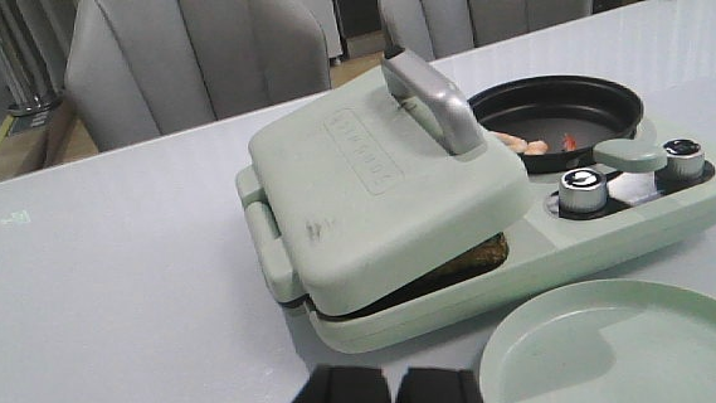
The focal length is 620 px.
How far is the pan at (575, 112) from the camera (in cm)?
54.5
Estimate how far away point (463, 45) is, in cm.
139.6
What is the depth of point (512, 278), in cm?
42.7
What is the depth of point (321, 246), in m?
0.405
